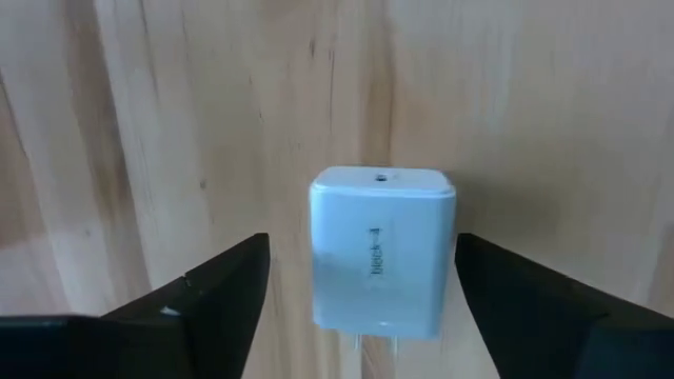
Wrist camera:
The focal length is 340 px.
**Find: distance between gripper tips and the small white charger block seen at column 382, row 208.
Options: 0.3 centimeters | 2.6 centimeters | 1.3 centimeters | 0.7 centimeters**
2.6 centimeters

